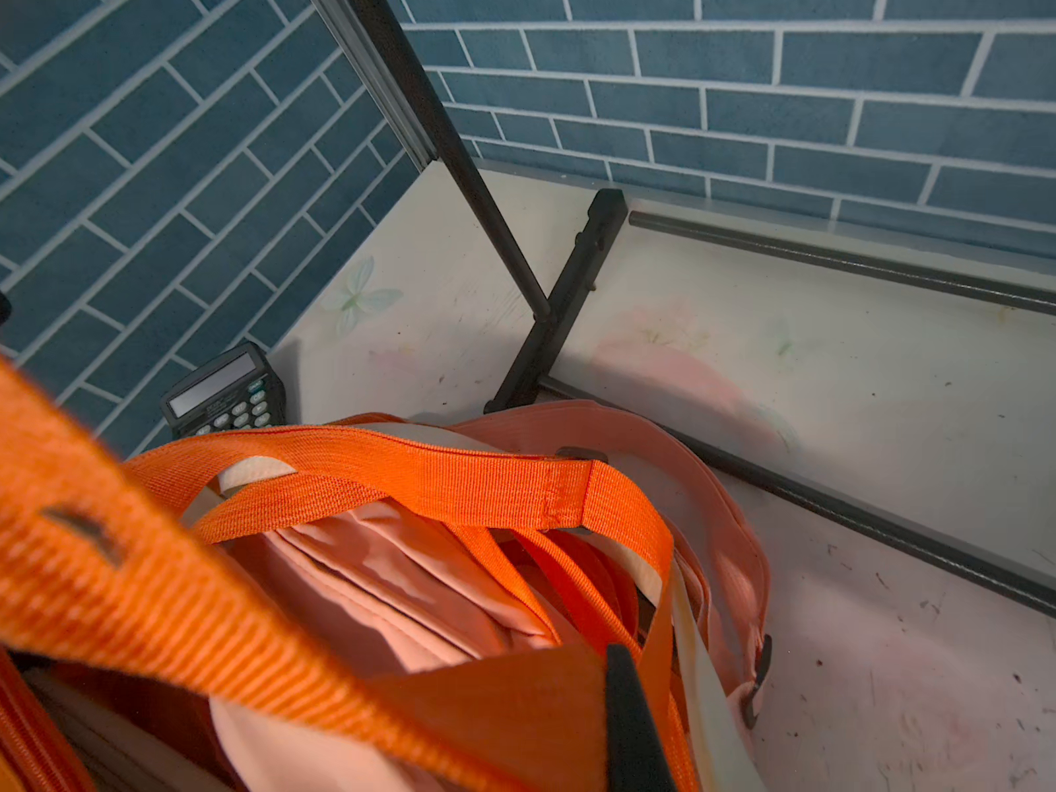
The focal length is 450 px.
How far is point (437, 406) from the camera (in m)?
0.423
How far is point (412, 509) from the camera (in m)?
0.224
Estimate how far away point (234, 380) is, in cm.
47.0
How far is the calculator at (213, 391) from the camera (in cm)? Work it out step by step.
Physical size ≈ 12.3 cm
Opposite edges: (162, 400), (280, 380)
Apparent size = √((280 - 162)² + (400 - 380)²) = 120 px
Distance from the camera = focal length × physical size / apparent size = 450 × 12.3 / 120 = 46.1 cm
